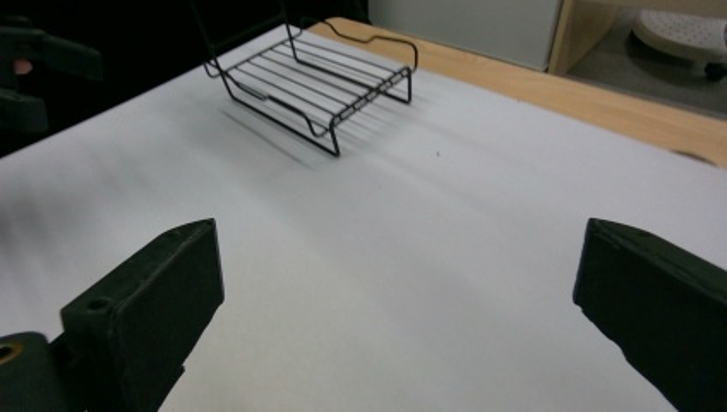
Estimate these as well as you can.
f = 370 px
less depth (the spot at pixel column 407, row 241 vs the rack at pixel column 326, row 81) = the spot at pixel column 407, row 241
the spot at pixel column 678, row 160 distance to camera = 293 mm
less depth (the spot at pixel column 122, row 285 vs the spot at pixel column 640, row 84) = the spot at pixel column 122, row 285
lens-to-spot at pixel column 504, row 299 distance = 234 mm
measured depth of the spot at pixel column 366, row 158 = 345 mm
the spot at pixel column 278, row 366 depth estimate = 225 mm
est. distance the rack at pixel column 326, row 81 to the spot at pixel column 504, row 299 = 333 mm
